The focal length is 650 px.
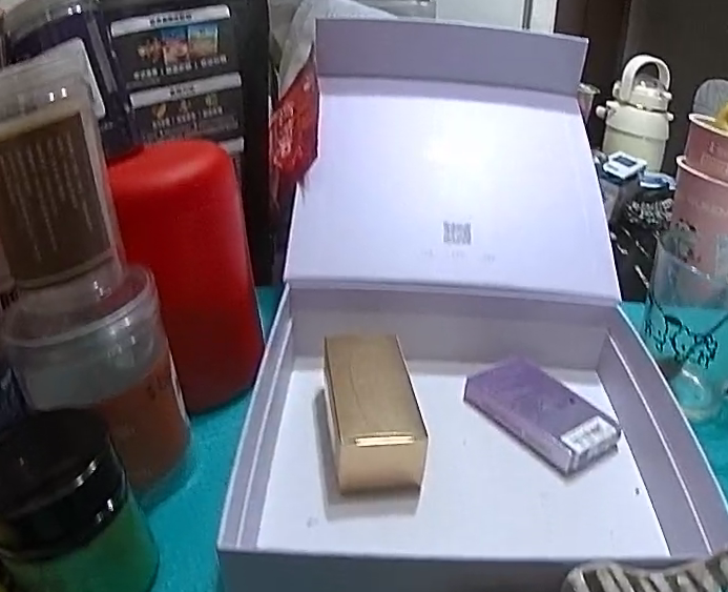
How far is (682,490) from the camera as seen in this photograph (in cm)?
28.7

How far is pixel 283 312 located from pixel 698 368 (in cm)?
26.4

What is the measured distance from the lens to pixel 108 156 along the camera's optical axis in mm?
355

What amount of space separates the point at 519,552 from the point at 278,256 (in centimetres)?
30.4

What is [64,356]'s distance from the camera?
10.61 inches

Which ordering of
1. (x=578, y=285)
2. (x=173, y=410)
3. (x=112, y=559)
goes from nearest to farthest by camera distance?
(x=112, y=559)
(x=173, y=410)
(x=578, y=285)

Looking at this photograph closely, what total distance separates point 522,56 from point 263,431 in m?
0.38

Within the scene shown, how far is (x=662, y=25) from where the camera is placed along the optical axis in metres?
3.02

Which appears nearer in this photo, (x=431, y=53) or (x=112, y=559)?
(x=112, y=559)

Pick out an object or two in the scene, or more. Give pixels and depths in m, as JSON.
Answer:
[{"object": "red canister", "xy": [188, 270], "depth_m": 0.349}, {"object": "open lilac box", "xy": [283, 586], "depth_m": 0.229}, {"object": "gold bar-shaped box", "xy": [374, 428], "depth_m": 0.313}, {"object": "green jar", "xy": [73, 533], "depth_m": 0.227}, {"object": "small purple box", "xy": [542, 414], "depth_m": 0.361}]

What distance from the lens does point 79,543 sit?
0.752 ft

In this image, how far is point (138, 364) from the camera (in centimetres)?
29.1

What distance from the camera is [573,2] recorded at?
350.5 cm

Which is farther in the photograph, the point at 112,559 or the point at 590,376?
the point at 590,376

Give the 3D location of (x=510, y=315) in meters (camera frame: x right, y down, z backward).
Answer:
(0.096, 0.011, -0.419)

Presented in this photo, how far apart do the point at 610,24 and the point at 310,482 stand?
12.952 ft

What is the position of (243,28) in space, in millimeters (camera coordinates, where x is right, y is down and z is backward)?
(-87, -199, -440)

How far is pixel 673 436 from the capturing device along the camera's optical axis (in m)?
0.31
